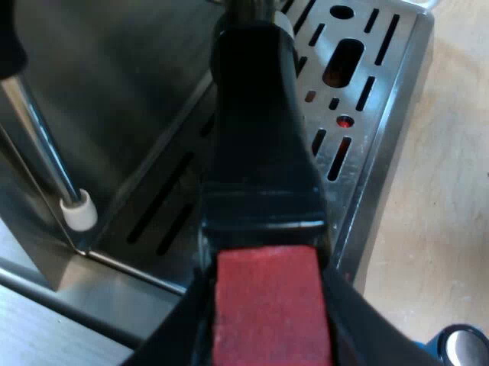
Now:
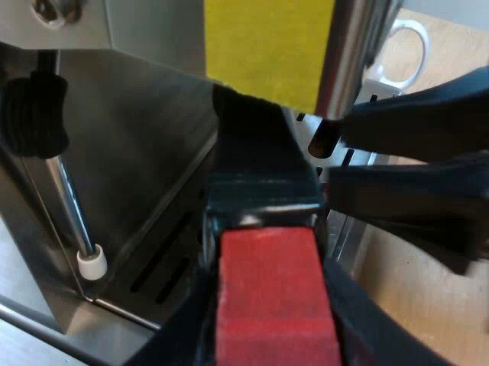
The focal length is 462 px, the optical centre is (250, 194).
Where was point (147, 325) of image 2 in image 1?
[149, 279]
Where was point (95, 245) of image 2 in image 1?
[80, 190]
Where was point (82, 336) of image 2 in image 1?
[76, 294]
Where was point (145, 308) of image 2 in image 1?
[145, 260]
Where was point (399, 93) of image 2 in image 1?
[424, 12]
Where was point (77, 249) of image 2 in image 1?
[59, 196]
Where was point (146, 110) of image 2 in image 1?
[131, 29]
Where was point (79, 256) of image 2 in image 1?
[62, 204]
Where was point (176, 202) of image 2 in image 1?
[175, 142]
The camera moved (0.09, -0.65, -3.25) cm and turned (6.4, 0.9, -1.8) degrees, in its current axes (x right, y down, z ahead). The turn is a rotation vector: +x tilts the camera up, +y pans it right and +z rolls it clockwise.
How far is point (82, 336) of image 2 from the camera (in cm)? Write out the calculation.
Same point in image 1: (76, 294)
Lens distortion: small
Without the rotation = (76, 294) rotated by (-6.4, -0.9, 1.8) degrees = (58, 344)
Disparity in x = 58 - 82 = -24 px
Pixels from centre = 58 - 250 = -192 px
Depth = (focal length * move right - pixels from centre * move ahead) / disparity = (462 * 0.09 - (-192) * (-3.25)) / (-24) = (41.58 - 624) / (-24) = -582.42 / (-24) = 24.3 cm
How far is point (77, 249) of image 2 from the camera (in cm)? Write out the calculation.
Same point in image 1: (59, 196)
Lens distortion: small
Without the rotation = (59, 196) rotated by (-6.4, -0.9, 1.8) degrees = (48, 242)
Disparity in x = 48 - 77 = -29 px
Pixels from centre = 48 - 250 = -202 px
Depth = (focal length * move right - pixels from centre * move ahead) / disparity = (462 * 0.09 - (-202) * (-3.25)) / (-29) = (41.58 - 656.5) / (-29) = -614.92 / (-29) = 21.2 cm
